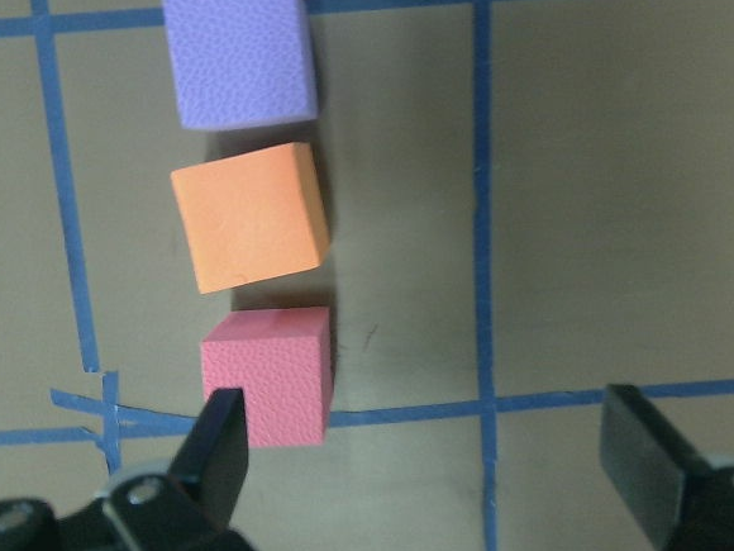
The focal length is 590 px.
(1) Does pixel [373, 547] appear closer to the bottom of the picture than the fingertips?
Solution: yes
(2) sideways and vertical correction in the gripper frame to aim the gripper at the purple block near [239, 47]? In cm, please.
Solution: left: 7.7cm, up: 10.4cm
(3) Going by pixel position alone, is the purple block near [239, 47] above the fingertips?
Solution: yes
